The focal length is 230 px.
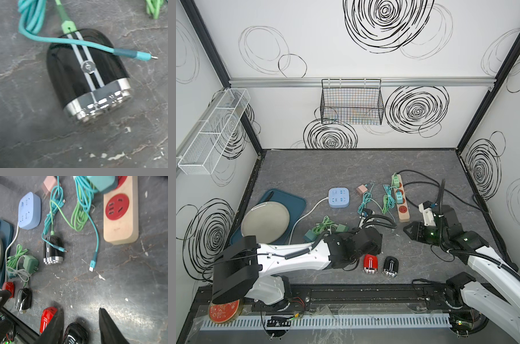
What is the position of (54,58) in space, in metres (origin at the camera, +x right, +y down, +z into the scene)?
(-0.020, -0.019, 0.206)

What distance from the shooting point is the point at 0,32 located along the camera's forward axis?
0.245 m

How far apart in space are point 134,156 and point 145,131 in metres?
0.022

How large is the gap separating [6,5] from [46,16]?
34 mm

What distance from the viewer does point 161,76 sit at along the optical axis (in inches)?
8.80

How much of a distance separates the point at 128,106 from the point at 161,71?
45 millimetres

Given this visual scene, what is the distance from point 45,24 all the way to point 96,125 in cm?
10.1

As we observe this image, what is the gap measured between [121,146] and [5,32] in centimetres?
13.8

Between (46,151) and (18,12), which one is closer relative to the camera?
(46,151)

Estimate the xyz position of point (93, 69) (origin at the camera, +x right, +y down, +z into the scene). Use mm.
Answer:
(8, -11, 196)

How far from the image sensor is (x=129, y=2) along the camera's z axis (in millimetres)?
249

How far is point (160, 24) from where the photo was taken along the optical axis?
0.785 feet

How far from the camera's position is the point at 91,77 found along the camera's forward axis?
0.194m

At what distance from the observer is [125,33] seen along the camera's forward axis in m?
0.239

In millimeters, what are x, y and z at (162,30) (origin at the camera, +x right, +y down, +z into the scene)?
(79, -53, 238)

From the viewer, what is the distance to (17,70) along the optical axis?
0.235 meters

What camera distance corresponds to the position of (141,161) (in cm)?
20.4

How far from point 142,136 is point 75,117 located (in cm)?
6.1

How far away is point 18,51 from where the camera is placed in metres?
0.240
